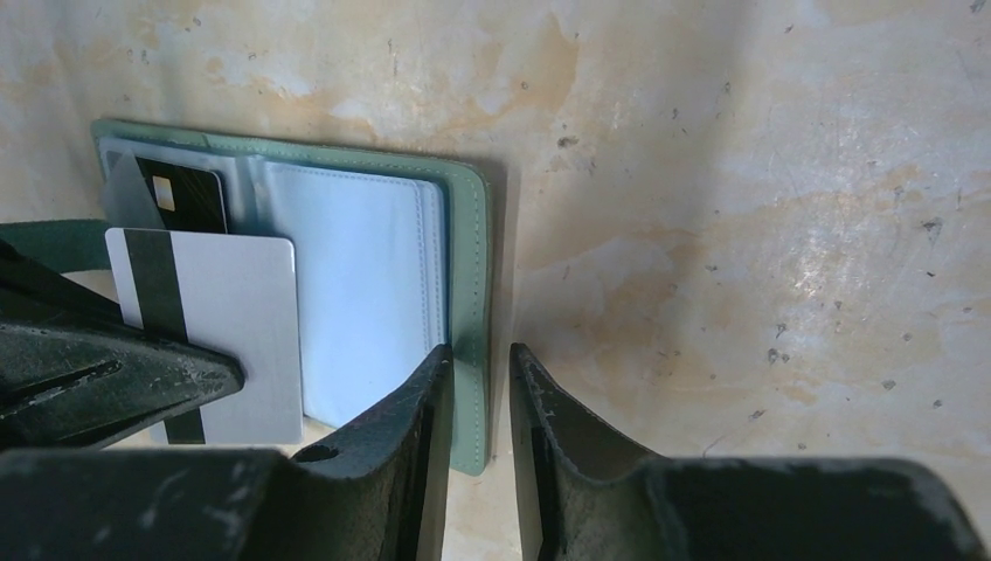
[request] In the image, does the gripper appear to the left of the black card @ (184, 187)?
[reply] No
[request] In the photo, is the grey-green folding card holder @ (456, 175) right or left of the black card @ (184, 187)?
[reply] Right
[request] After the gripper moves 1.3 centimeters in its pointing direction, are the fingertips beyond the point level with the grey-green folding card holder @ (456, 175)?
[reply] No
